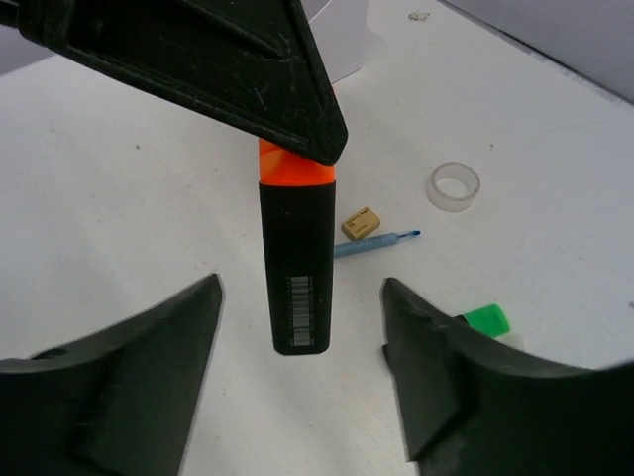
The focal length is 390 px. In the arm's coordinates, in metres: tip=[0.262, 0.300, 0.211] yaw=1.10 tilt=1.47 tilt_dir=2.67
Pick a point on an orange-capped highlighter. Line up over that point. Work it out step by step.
Orange-capped highlighter: at (295, 183)
Going straight down, the gripper lands at: (300, 287)
Gap right in the image ≈ 0.001 m
Gap up in the image ≈ 0.015 m
Image right, in the arm's axes = (cos(yaw), sin(yaw)) = (cos(1.10), sin(1.10)) = (0.454, 0.891)
Image up, in the arm's axes = (-sin(yaw), cos(yaw)) = (-0.891, 0.454)
Move = gap right × image right + gap up × image up = 0.001 × (0.454, 0.891) + 0.015 × (-0.891, 0.454) = (-0.013, 0.008) m
Target = tip + move = (0.262, 0.300) + (-0.013, 0.008) = (0.249, 0.308) m
Distance to move = √((-0.013)² + 0.008²) = 0.015 m
Lined up before moving (within 0.02 m)? 0.015 < 0.02, so yes
